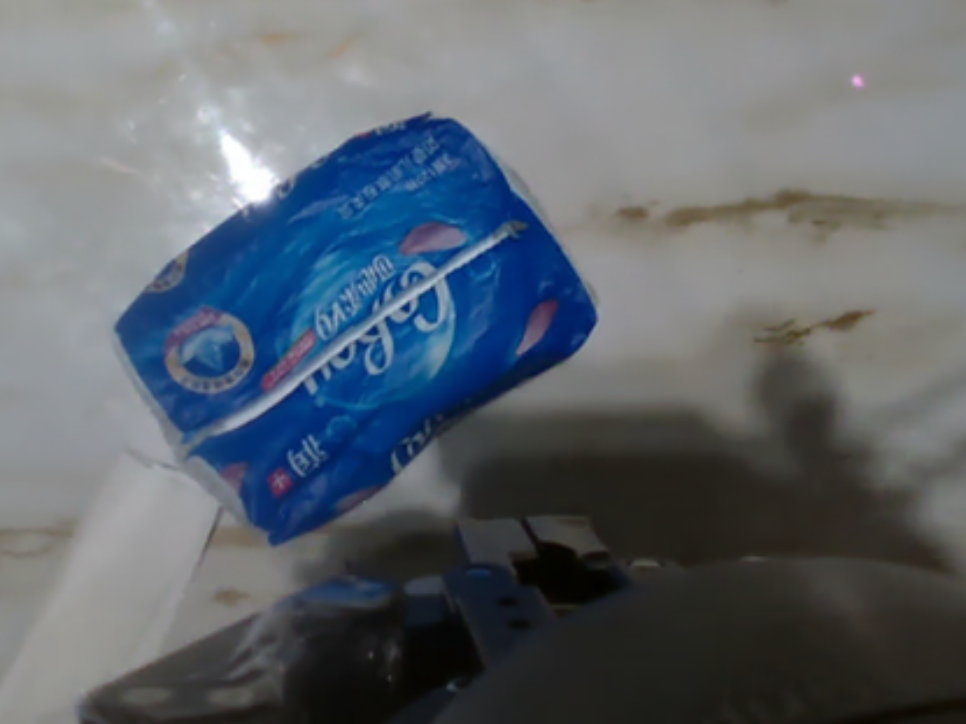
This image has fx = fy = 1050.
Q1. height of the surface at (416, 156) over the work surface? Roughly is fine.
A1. Relative to the work surface, the height of the surface at (416, 156) is 39 mm.

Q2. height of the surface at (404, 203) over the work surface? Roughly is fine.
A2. Relative to the work surface, the height of the surface at (404, 203) is 40 mm.

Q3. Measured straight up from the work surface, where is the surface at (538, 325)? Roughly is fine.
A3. Measured up from the work surface, the surface at (538, 325) is at 44 mm.

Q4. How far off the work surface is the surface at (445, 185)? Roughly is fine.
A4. Relative to the work surface, the height of the surface at (445, 185) is 42 mm.

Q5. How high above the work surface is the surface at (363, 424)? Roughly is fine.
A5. Relative to the work surface, the height of the surface at (363, 424) is 40 mm.

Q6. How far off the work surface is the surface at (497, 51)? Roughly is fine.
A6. The surface at (497, 51) is 0 mm above the work surface.

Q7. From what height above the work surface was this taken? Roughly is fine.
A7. The lens's height over the work surface is 393 mm.

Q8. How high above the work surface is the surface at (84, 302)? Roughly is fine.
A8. Measured up from the work surface, the surface at (84, 302) is at 0 mm.

